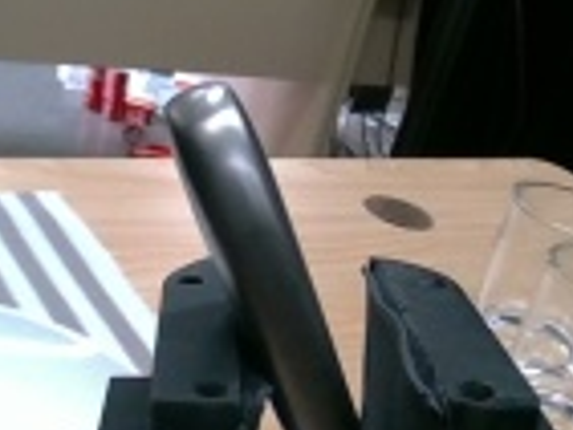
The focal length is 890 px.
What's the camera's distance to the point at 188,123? ~0.083m
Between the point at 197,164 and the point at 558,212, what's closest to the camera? the point at 197,164
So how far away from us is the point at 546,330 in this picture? ~0.366m
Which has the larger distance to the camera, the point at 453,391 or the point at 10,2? the point at 10,2
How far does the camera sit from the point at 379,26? ~2.151m
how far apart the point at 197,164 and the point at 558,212 ~0.406m
